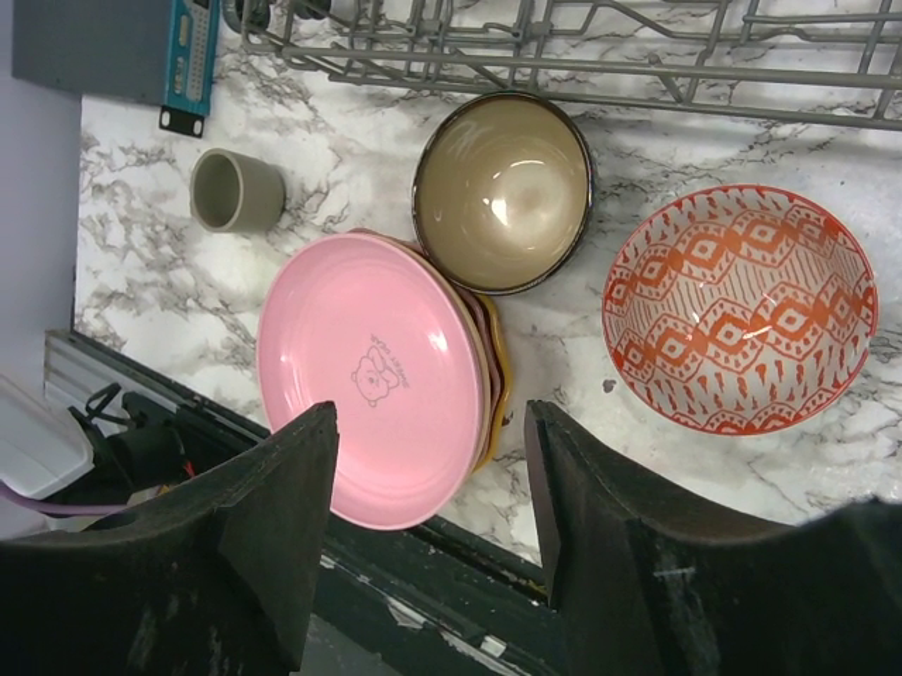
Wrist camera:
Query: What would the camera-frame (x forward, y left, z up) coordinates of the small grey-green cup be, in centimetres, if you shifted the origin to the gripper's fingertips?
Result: (32.1, 19.8, 13.7)
